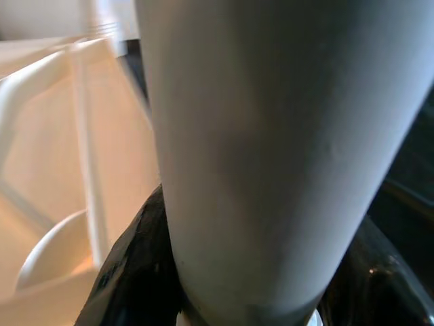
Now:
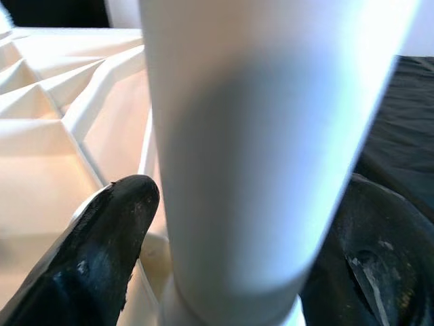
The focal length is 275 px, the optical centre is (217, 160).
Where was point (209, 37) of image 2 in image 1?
out of view
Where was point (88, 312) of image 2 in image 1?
on the gripper
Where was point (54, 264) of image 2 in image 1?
on the gripper
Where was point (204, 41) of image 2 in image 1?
out of view
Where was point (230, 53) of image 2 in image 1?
out of view
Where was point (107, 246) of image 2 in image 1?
on the gripper
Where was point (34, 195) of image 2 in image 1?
out of view
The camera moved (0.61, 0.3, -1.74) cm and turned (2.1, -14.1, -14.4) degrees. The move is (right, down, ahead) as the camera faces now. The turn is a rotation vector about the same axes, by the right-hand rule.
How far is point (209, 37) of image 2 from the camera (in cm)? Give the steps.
Match in image 1: out of view, so can't triangulate
Estimated depth ~ 3.6 cm
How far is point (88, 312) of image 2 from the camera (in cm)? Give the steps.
Match in image 1: it moves with the camera, so can't triangulate
Estimated depth ~ 5.9 cm
